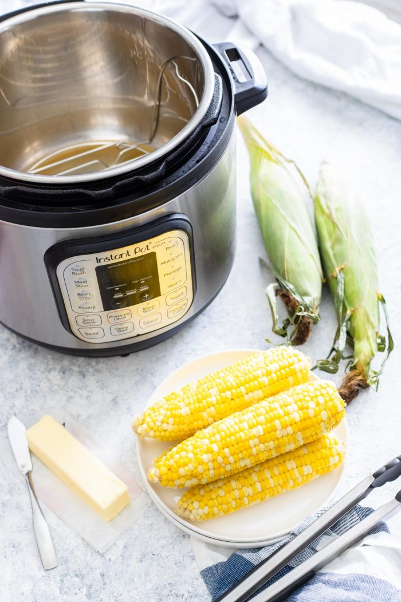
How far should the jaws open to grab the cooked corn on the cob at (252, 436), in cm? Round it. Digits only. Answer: 5
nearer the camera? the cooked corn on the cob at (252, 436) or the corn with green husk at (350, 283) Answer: cooked corn on the cob
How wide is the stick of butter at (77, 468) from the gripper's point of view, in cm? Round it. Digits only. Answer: 4
